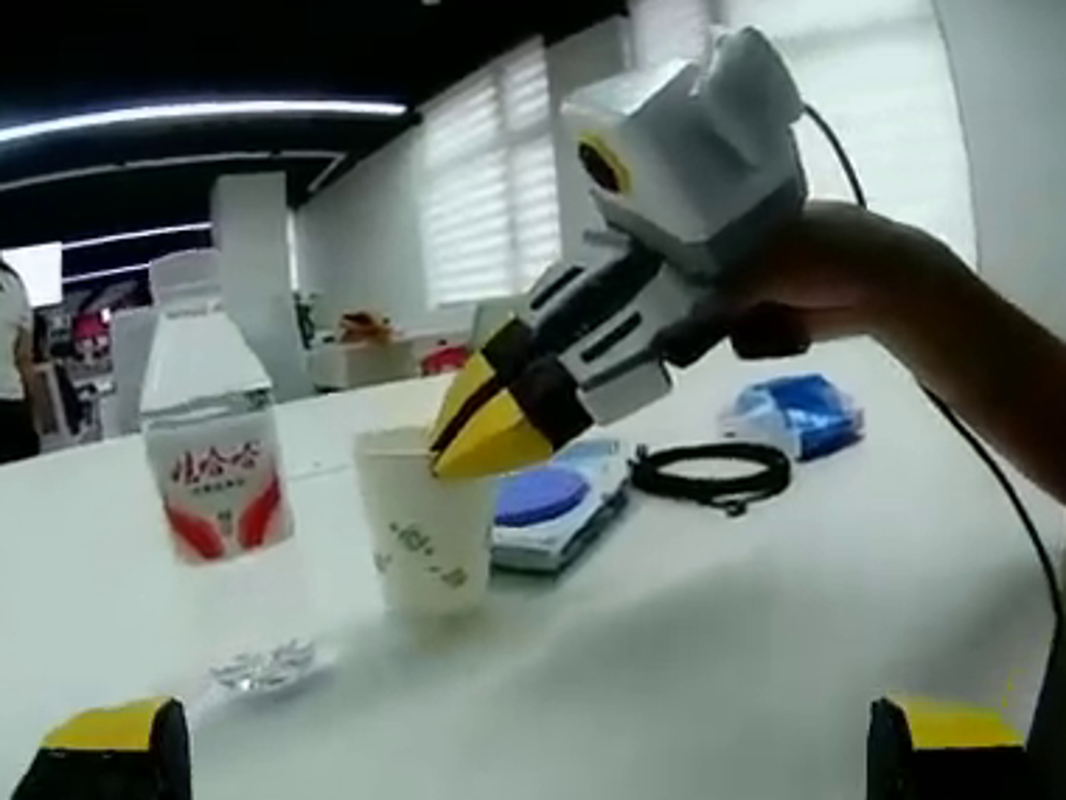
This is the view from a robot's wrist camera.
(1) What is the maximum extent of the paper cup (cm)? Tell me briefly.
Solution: Roughly 9.2 cm at its longest.
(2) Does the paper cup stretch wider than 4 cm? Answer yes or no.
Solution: Yes
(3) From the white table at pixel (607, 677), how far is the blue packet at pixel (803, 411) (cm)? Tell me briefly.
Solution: I'd say 38.1 cm.
